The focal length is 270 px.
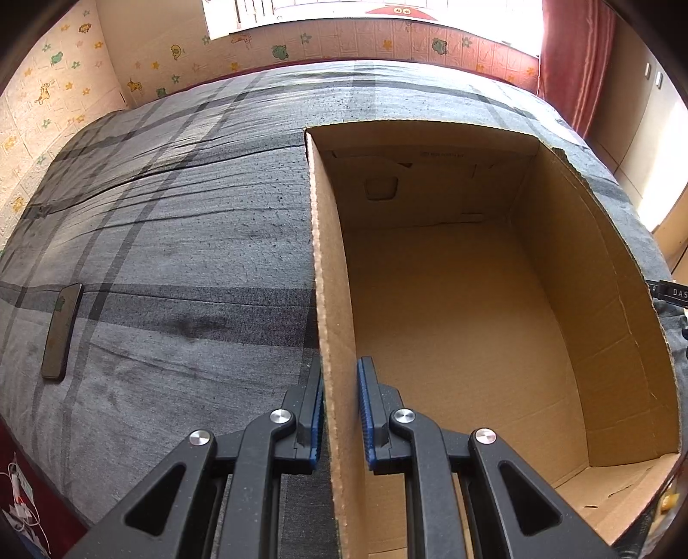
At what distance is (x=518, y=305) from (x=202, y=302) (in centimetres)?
29.2

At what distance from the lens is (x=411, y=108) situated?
16.00 inches

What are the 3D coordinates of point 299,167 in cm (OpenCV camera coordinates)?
(-5.2, -16.9, 31.4)

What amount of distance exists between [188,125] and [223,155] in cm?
25.4

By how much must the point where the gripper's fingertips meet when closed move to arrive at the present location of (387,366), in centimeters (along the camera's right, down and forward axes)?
(3.6, 1.6, 5.8)

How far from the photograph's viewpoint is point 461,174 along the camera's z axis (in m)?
0.201

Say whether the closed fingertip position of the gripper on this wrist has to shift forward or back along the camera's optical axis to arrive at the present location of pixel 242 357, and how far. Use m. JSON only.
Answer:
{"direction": "forward", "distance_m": 0.067}

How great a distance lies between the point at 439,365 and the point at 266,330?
0.139 m

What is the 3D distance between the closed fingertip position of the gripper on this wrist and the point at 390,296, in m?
0.101

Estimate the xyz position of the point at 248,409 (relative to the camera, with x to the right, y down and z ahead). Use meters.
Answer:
(-0.068, 0.083, 0.177)

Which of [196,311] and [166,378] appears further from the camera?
[196,311]

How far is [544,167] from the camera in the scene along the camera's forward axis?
0.166 metres

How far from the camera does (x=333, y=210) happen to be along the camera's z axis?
161 mm

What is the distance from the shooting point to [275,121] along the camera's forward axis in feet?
1.317

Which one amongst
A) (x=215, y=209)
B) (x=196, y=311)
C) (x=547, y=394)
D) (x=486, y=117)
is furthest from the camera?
(x=486, y=117)

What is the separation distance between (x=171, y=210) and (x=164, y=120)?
1.647 ft

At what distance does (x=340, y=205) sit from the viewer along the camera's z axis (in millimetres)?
224

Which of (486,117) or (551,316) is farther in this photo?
(486,117)

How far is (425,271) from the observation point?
0.737 ft

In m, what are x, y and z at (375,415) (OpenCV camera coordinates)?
(0.012, 0.039, 0.080)

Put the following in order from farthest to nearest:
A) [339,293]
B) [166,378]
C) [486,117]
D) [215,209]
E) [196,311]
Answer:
[486,117]
[215,209]
[196,311]
[166,378]
[339,293]

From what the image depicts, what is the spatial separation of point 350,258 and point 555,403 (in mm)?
229

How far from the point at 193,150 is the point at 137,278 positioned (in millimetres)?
297

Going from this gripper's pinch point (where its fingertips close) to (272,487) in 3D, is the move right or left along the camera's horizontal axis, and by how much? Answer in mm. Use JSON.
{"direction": "left", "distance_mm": 17}

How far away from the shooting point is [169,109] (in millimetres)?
536

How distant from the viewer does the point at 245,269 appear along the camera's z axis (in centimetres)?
24.0

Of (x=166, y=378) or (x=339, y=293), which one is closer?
(x=339, y=293)
